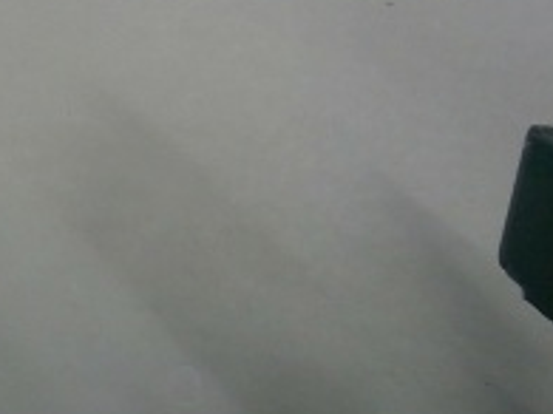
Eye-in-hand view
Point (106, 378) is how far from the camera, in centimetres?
12.5 centimetres
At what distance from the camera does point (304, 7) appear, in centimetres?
14.5 centimetres
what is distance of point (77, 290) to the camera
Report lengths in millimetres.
130 millimetres
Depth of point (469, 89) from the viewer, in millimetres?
137 millimetres
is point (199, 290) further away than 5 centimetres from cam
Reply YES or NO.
YES
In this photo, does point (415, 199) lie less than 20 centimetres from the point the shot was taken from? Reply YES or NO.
YES
